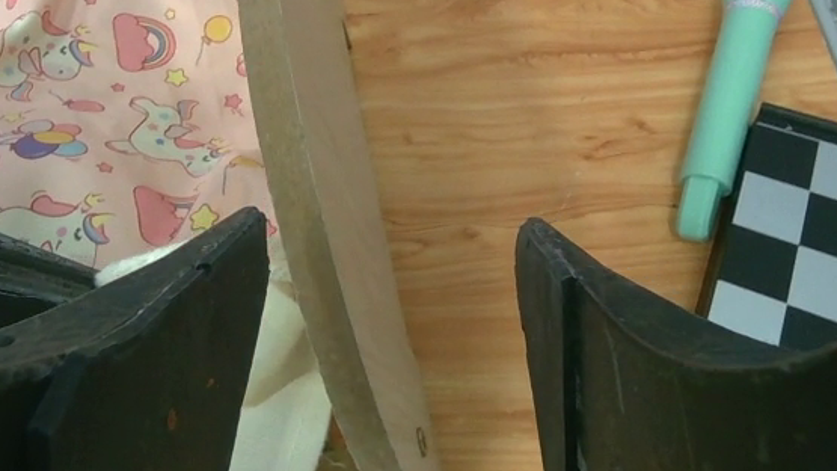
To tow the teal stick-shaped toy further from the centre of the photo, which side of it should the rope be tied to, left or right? right
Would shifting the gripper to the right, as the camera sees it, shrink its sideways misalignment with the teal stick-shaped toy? yes
